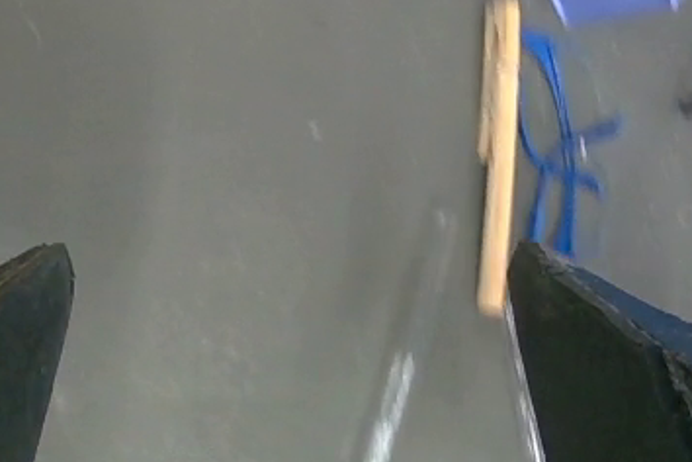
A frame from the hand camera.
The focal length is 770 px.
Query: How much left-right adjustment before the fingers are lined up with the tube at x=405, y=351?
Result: 0.07 m right
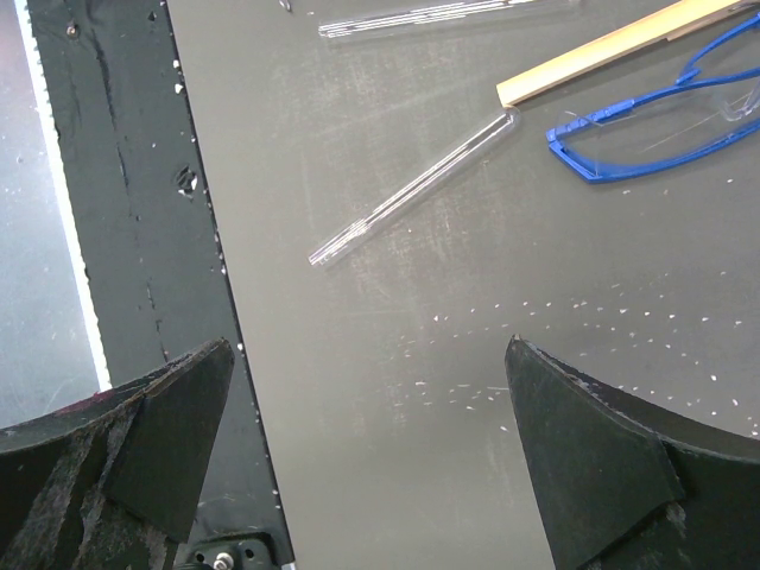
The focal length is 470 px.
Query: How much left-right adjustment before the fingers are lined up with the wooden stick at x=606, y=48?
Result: 0.12 m right
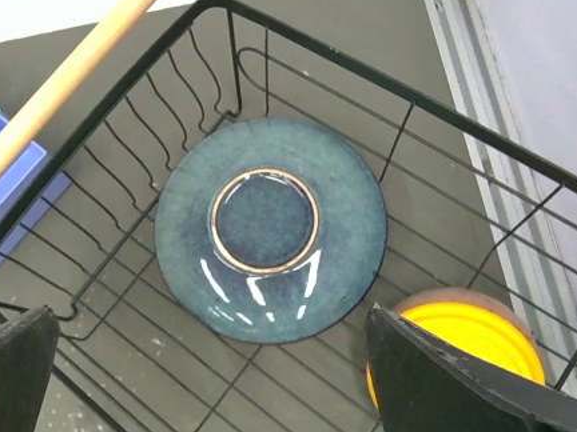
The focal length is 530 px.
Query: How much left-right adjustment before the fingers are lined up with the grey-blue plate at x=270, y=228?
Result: 0.05 m right
